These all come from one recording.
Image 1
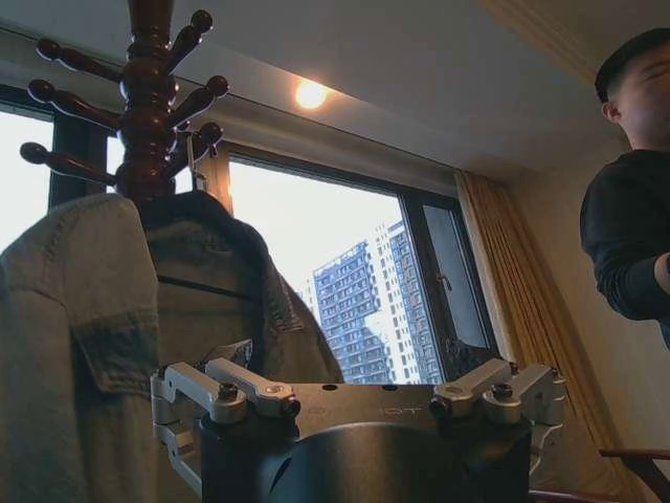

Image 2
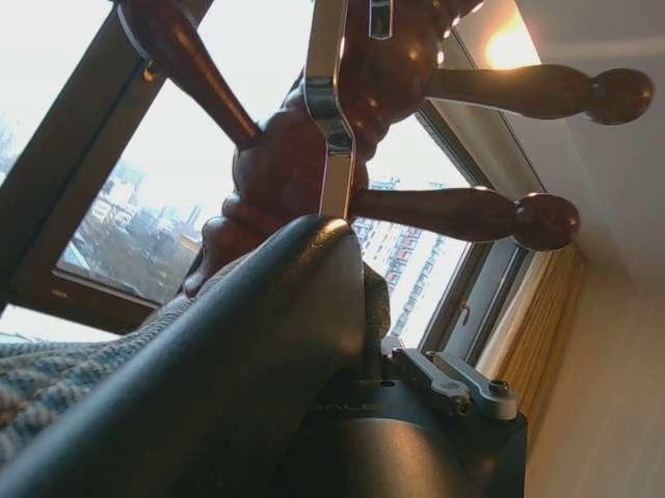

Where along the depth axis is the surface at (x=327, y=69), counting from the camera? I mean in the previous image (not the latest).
Around 163 cm
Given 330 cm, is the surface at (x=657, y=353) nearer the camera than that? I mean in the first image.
Yes
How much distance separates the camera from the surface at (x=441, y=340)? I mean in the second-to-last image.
Around 233 cm
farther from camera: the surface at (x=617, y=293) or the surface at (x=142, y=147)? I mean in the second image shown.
The surface at (x=617, y=293)
